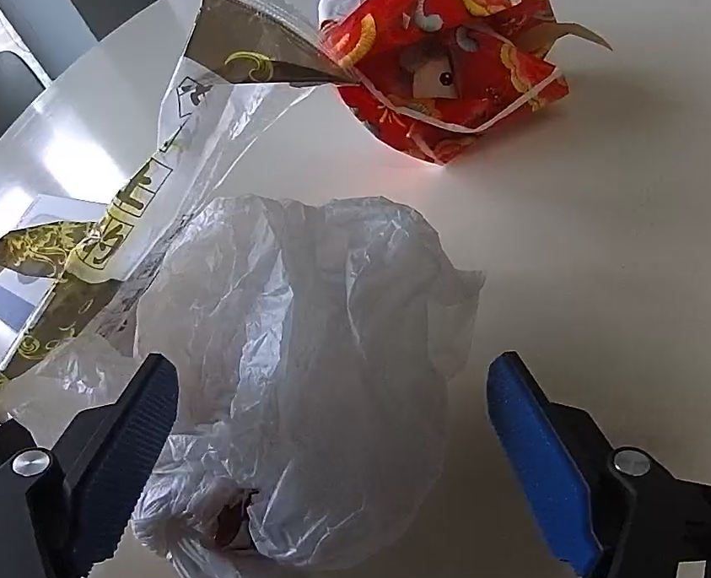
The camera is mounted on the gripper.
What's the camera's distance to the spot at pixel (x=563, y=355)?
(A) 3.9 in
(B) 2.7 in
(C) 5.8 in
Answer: C
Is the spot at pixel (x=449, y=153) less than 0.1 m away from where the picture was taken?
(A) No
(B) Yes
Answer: A
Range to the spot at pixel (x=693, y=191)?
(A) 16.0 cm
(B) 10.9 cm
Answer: A
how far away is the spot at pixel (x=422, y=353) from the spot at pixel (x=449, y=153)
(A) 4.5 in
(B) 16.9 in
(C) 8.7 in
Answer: A
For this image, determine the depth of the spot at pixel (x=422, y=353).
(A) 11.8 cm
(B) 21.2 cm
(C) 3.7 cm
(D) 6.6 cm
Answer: A
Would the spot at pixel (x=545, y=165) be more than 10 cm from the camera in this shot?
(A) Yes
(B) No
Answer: A
